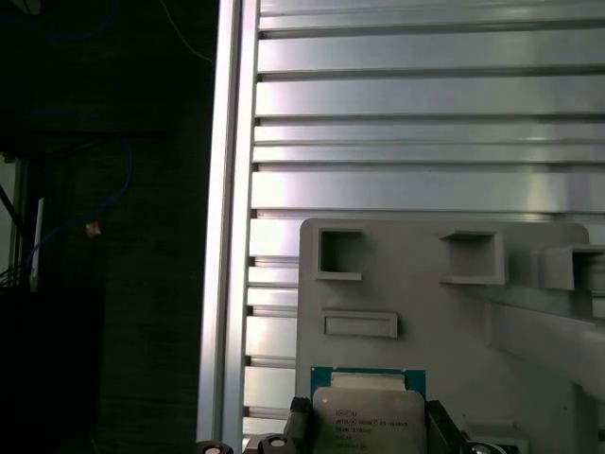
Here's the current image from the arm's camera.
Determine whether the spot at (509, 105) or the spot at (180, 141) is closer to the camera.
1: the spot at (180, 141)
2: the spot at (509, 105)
2
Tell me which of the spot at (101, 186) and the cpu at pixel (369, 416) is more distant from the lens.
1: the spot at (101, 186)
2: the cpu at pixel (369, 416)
1
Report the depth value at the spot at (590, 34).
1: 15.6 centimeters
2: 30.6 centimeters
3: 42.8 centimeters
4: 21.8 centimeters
2
